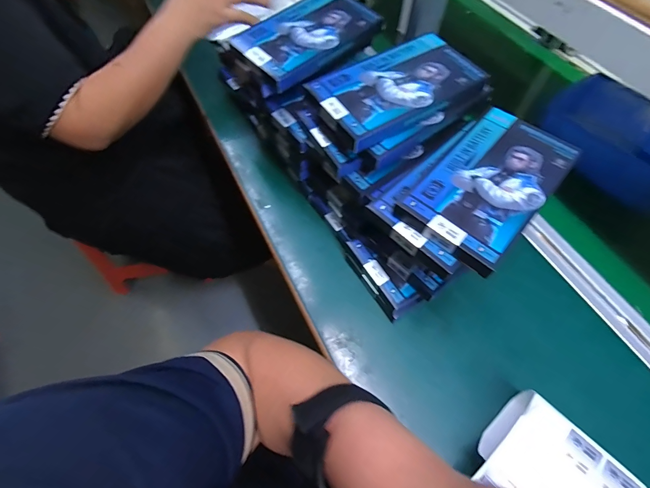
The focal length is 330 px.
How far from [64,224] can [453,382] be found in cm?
82.1

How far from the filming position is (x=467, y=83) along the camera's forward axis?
1.076 ft

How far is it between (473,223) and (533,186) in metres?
0.070

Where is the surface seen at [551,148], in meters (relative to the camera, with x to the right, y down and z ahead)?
(0.213, -0.090, 0.307)

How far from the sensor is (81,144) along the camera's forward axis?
0.488 metres

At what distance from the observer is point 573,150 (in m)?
0.306

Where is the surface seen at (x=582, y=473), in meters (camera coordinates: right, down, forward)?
(0.208, 0.185, 0.264)

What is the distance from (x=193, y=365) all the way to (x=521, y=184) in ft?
1.025

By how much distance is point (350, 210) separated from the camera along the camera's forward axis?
0.386 metres

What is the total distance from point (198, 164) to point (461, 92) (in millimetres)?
664

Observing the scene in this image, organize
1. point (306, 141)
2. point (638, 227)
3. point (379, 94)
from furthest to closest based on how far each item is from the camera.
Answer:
point (638, 227) → point (306, 141) → point (379, 94)

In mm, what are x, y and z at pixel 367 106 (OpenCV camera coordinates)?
(41, -132, 314)

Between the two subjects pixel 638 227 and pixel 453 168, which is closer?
pixel 453 168

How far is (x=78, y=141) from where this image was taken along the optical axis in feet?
1.578

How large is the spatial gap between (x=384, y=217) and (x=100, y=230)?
762 mm

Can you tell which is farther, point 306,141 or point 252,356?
point 306,141

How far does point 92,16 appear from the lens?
2.440 ft

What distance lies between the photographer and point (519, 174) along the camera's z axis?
0.965 ft

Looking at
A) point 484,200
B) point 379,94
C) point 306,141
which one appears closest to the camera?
point 484,200

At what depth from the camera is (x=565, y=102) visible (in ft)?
1.603

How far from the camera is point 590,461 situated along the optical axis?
26.8 centimetres

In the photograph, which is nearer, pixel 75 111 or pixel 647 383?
pixel 647 383

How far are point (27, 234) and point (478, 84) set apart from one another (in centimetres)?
161.1
